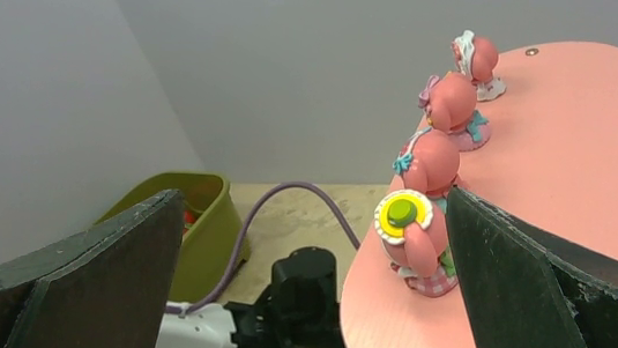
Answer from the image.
forward gripper travel left to the toy at column 475, row 52: 8.9 inches
the toy at column 475, row 52 left-right offset from the jaws: 5.4 inches to the right
